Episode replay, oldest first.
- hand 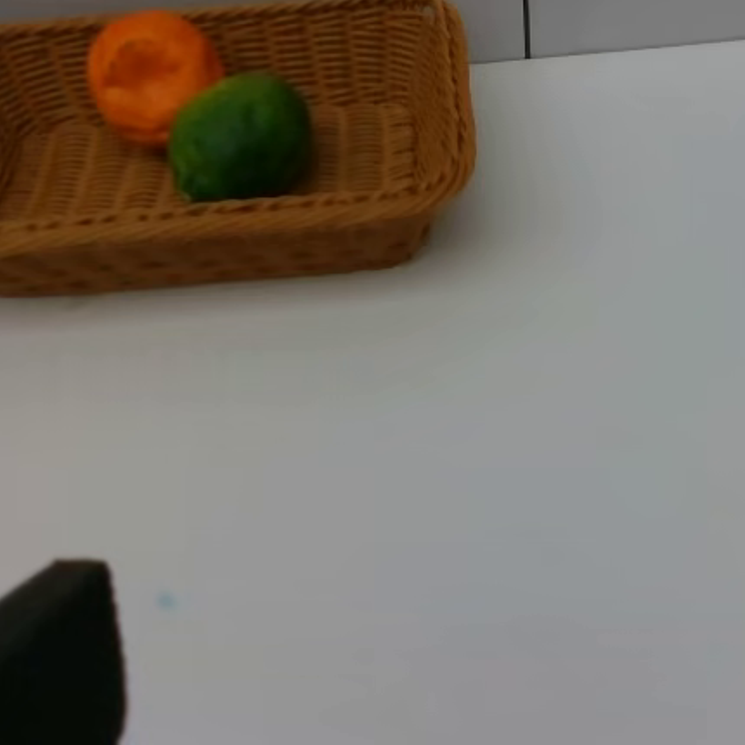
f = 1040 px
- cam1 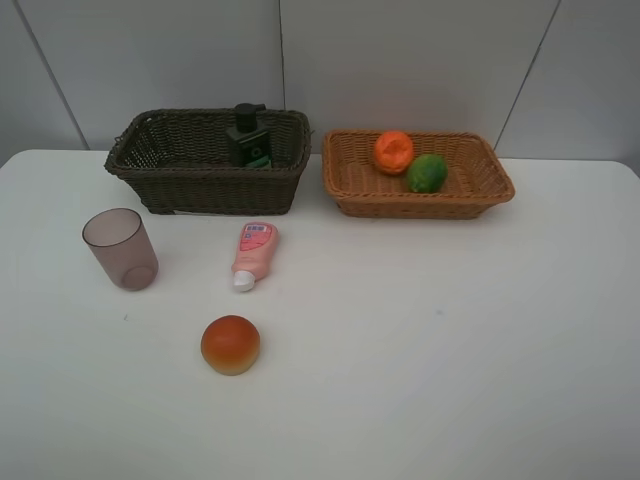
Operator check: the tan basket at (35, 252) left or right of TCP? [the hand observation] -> With the gripper as reference, the tan basket at (35, 252) sits to the left.
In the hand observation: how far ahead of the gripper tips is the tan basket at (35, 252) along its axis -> The axial distance from the jaws to the tan basket at (35, 252) is 36.3 cm.
